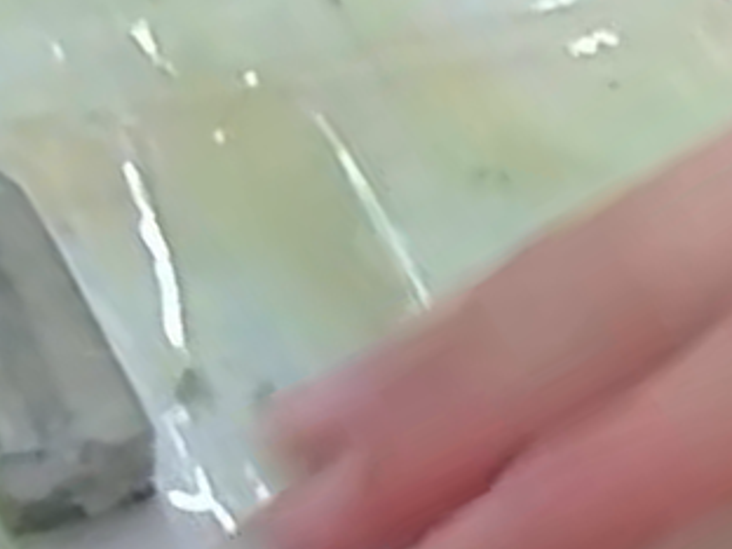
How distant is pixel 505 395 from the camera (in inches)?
7.52

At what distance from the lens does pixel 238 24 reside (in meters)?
0.331

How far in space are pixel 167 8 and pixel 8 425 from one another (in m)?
0.130

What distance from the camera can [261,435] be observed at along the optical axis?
0.660 feet

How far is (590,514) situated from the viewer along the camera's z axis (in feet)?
0.587

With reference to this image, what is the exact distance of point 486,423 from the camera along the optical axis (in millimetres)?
190

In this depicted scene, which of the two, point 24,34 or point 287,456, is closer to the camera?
point 287,456

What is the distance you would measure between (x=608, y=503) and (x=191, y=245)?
0.115 m

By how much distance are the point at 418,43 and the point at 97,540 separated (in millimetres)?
139

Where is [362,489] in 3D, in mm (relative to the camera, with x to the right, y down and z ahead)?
(0, 23, 191)

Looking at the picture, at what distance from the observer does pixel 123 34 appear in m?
0.323

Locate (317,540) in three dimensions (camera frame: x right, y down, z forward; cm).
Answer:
(-0.5, 2.8, 18.9)

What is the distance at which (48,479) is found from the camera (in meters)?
0.218

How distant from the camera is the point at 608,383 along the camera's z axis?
7.33 inches

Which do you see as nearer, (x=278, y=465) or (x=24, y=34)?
(x=278, y=465)

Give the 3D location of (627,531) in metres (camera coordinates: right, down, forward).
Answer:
(0.026, 0.025, 0.177)

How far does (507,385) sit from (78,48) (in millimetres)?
152

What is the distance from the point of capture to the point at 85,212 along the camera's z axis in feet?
0.925

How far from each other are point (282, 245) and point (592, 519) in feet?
0.359

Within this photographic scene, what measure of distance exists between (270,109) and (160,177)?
2.9cm
